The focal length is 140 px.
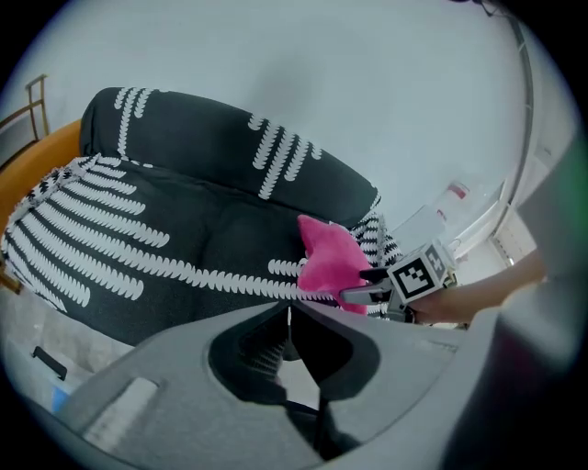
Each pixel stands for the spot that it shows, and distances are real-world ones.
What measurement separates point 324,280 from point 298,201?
1.300ft

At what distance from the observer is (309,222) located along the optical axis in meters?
0.479

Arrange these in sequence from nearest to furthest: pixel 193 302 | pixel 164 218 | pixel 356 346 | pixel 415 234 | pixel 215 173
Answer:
pixel 356 346, pixel 193 302, pixel 164 218, pixel 215 173, pixel 415 234

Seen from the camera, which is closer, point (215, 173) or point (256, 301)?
point (256, 301)

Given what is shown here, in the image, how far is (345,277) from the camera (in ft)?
1.163

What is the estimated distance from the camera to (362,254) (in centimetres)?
42.2

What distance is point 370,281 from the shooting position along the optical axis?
1.110 feet

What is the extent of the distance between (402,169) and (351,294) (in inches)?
38.33

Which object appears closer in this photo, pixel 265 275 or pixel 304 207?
pixel 265 275

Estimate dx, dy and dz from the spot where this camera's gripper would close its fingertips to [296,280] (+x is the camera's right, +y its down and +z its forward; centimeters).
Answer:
(0.3, 8.3, 29.2)

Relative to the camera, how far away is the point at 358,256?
1.328 ft

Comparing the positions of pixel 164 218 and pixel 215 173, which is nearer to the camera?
pixel 164 218

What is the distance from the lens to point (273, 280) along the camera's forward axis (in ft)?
1.205

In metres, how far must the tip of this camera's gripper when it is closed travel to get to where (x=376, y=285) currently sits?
0.196

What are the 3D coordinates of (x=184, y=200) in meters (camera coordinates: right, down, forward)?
(-0.349, -0.112, 0.373)

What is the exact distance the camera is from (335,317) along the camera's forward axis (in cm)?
7.6

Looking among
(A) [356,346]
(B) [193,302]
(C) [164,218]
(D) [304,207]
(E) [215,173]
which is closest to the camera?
(A) [356,346]

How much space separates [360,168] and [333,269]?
2.086ft

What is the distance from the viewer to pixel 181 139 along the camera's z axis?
36.0cm

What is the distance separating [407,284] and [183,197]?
60.8cm

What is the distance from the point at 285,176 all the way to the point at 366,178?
512 millimetres

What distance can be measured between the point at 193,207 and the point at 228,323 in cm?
44.1

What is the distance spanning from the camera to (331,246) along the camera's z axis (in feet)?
1.340

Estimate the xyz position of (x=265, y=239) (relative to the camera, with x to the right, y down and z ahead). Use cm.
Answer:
(-9.0, 1.3, 44.8)

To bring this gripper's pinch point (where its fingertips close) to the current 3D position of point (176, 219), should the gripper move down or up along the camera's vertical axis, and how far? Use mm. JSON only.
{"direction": "up", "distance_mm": 97}

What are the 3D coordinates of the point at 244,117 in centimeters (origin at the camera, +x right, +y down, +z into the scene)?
(-16.9, -41.7, 38.9)

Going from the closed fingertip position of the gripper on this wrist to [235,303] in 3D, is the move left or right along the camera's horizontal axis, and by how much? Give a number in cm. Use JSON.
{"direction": "left", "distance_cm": 14.0}
